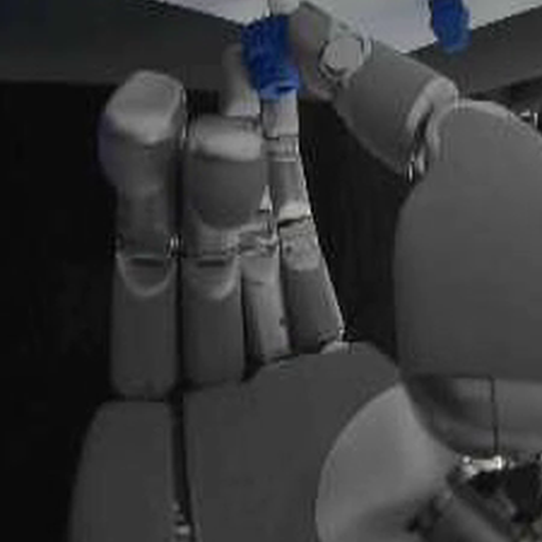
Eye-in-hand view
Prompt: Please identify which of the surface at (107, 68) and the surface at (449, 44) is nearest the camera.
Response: The surface at (449, 44)

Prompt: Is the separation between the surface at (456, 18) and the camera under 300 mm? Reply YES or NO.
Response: YES

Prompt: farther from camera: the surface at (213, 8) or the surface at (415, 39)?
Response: The surface at (415, 39)

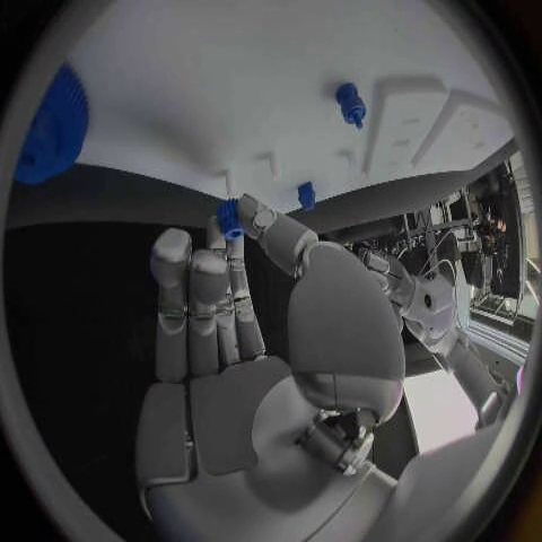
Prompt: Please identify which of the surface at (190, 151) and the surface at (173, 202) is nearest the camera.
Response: The surface at (190, 151)

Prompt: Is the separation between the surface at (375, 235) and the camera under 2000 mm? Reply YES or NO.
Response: YES

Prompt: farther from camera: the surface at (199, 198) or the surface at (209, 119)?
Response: The surface at (199, 198)

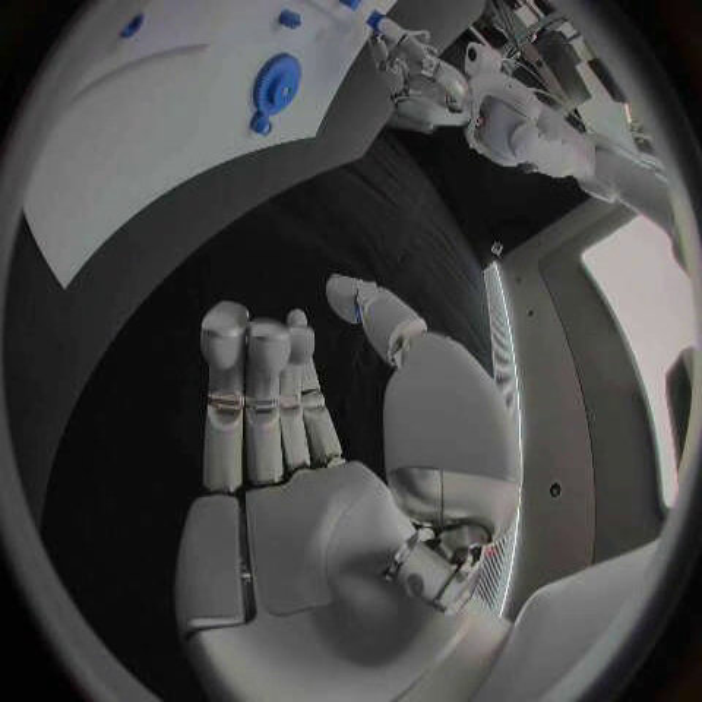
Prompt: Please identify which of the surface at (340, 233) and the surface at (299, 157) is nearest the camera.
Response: The surface at (299, 157)

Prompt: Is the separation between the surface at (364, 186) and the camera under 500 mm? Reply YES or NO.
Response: NO

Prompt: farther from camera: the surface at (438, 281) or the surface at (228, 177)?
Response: The surface at (438, 281)

